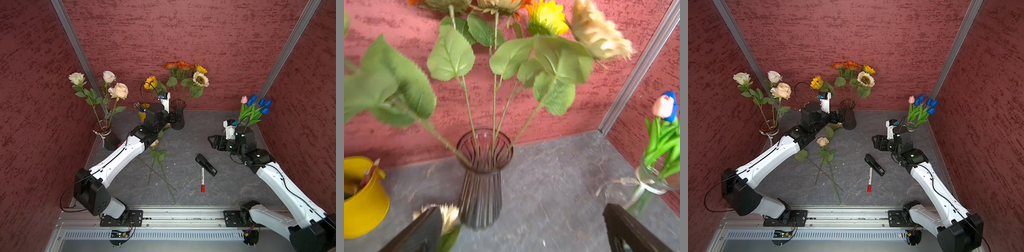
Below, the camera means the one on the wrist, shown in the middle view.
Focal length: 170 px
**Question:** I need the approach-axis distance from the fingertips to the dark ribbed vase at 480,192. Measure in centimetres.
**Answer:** 16.4 centimetres

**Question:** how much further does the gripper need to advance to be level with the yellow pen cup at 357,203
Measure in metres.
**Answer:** 0.143 metres

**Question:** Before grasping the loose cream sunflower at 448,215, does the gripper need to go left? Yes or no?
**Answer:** yes

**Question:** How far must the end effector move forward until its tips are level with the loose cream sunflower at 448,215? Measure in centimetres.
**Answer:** 16.6 centimetres

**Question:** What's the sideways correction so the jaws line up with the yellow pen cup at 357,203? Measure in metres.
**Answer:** left: 0.291 metres

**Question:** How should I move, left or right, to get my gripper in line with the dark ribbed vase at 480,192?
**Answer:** left

